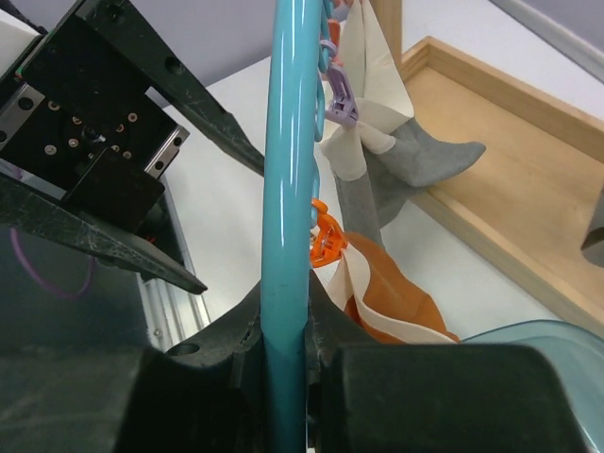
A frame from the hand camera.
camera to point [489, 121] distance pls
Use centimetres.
58 centimetres.
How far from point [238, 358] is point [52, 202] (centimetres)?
16 centimetres.
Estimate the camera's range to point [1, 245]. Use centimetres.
64 centimetres.
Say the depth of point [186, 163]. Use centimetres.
67 centimetres.
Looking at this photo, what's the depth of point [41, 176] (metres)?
0.20 metres.
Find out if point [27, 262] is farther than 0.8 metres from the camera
No.
